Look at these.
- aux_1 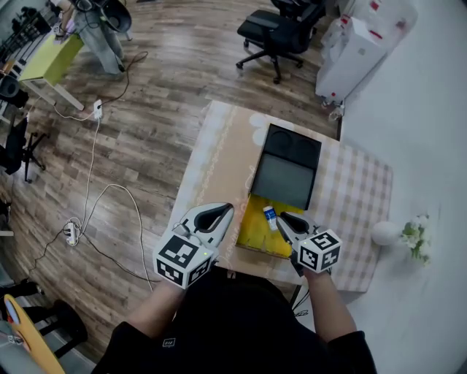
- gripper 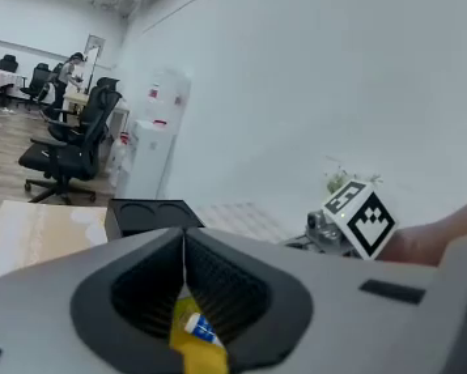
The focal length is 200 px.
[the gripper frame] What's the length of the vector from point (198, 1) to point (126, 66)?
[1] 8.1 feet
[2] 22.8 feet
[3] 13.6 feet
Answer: 1
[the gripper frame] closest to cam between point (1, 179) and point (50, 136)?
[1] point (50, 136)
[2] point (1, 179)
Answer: 2
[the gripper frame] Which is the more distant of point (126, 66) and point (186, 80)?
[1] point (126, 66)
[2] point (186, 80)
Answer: 1
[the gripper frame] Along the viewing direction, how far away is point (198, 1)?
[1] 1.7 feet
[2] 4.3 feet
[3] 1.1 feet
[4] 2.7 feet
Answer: 2
